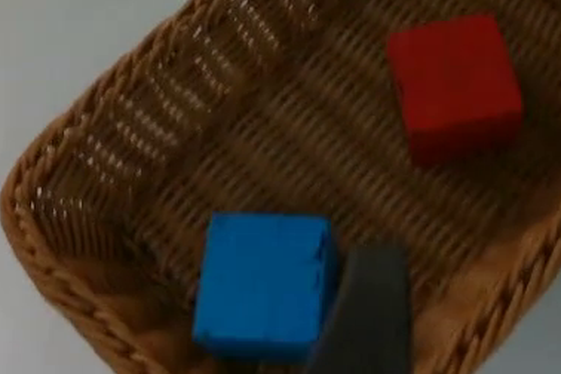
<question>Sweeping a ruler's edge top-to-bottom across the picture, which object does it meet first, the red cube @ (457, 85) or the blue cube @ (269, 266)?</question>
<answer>the red cube</answer>
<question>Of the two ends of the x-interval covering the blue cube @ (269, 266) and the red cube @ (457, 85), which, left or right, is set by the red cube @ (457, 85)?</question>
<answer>right</answer>
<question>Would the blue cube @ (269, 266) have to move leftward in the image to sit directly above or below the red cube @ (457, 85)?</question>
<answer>no</answer>
